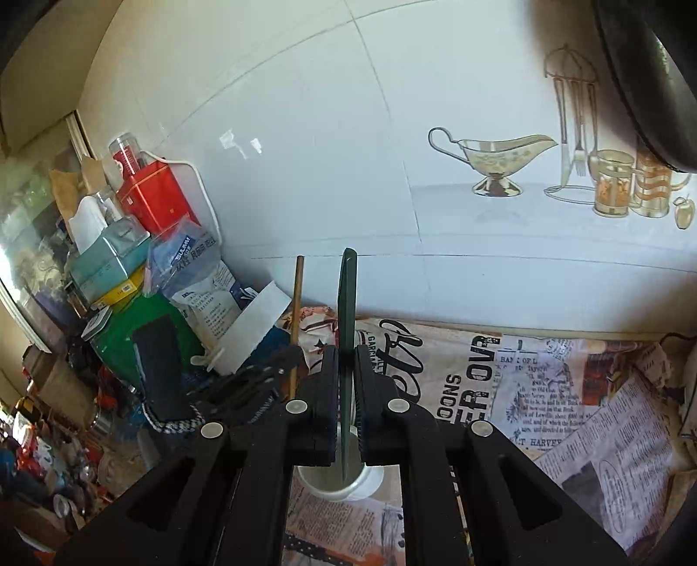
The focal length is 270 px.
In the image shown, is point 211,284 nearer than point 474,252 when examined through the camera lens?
No

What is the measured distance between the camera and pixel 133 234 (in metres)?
0.386

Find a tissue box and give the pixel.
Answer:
(109, 257)

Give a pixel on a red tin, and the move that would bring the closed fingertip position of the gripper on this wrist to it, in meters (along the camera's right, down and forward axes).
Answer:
(153,196), offset (-0.348, -0.205, 0.259)

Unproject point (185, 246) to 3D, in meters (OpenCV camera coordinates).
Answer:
(-0.257, -0.069, 0.389)

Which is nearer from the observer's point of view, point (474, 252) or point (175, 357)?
point (175, 357)

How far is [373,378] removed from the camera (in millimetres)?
93

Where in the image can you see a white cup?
(370, 479)

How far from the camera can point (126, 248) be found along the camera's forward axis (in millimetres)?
363

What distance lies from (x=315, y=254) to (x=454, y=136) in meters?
0.267

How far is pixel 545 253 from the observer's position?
0.245 m

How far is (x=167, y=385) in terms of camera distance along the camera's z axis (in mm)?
130

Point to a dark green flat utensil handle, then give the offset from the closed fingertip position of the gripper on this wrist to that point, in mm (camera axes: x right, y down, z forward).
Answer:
(349, 296), offset (3, -32, -6)

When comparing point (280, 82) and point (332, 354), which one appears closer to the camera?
point (332, 354)

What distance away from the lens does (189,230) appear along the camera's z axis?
416mm

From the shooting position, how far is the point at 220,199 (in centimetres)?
41.5

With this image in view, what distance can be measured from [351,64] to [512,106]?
159 mm

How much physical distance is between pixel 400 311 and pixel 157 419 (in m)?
0.368

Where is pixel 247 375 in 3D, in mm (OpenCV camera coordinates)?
(-86, 81, 228)

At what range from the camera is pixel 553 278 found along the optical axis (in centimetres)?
25.8

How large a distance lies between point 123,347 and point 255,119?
41.0 cm
